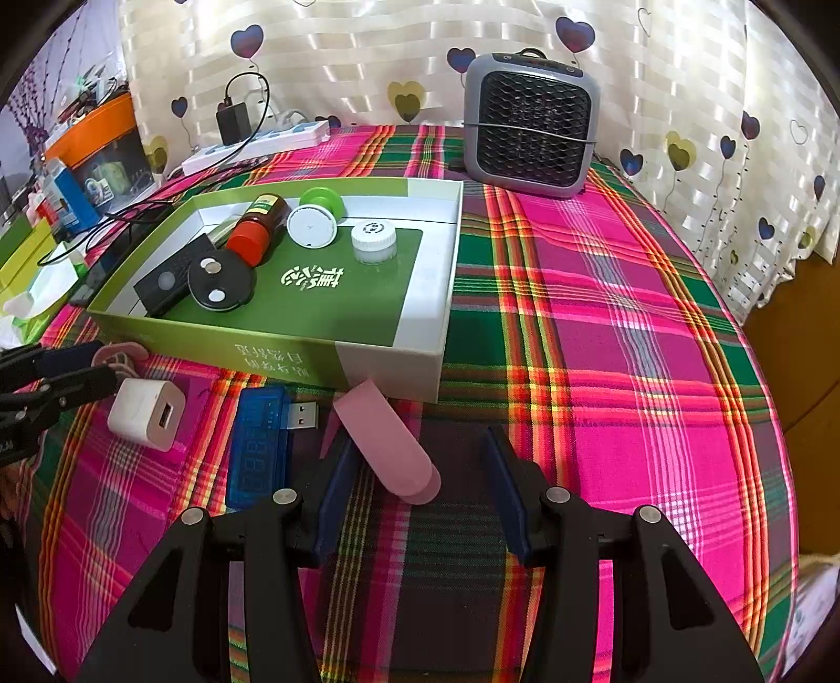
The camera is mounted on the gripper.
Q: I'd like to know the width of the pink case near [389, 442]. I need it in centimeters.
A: 1.7cm
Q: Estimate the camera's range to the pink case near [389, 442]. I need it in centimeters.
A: 10.2cm
